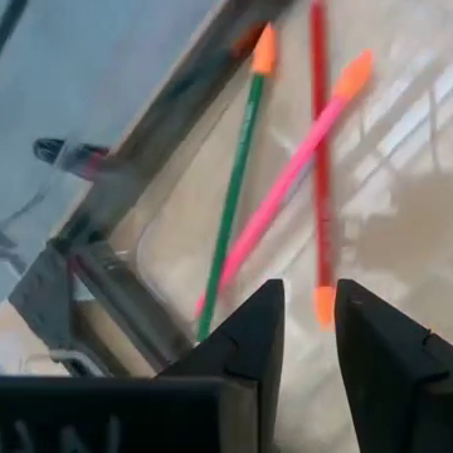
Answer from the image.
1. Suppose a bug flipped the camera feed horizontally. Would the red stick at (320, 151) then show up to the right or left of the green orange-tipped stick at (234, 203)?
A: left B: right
A
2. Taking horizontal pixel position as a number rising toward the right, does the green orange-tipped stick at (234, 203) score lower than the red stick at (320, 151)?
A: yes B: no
A
